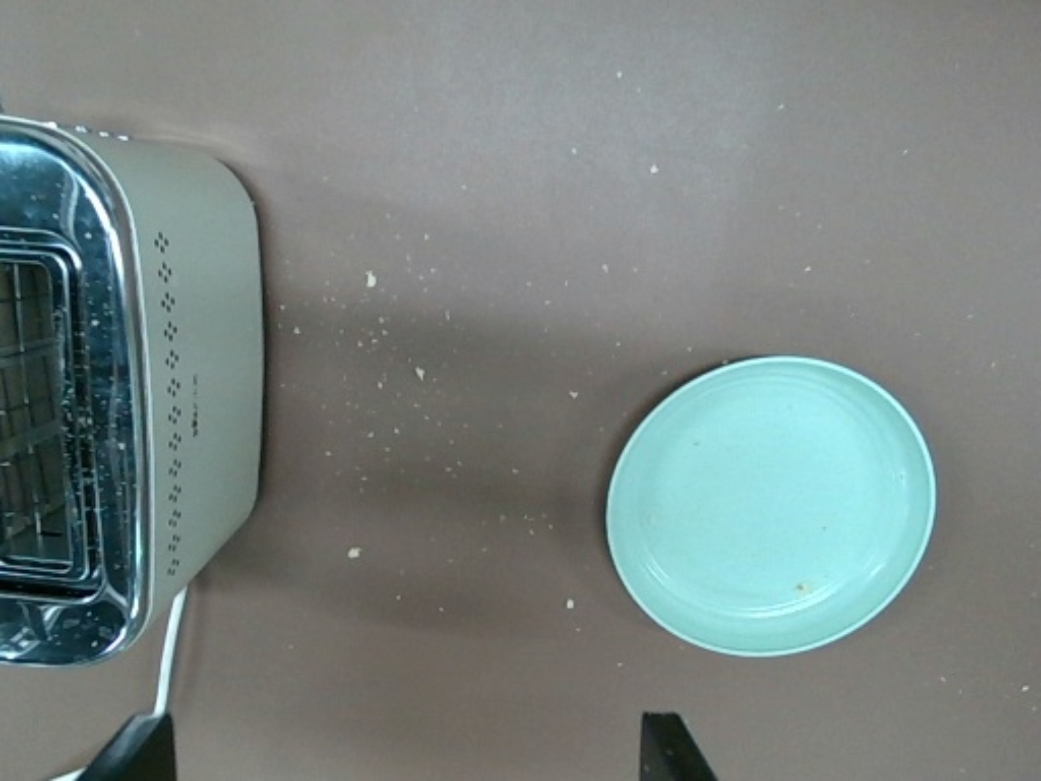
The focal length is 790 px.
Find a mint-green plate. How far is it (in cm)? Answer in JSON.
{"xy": [771, 503], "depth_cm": 50.2}
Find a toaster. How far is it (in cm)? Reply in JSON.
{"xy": [84, 261], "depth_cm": 31.6}
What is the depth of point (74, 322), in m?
0.326
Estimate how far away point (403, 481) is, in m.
0.524
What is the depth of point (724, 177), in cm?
45.7
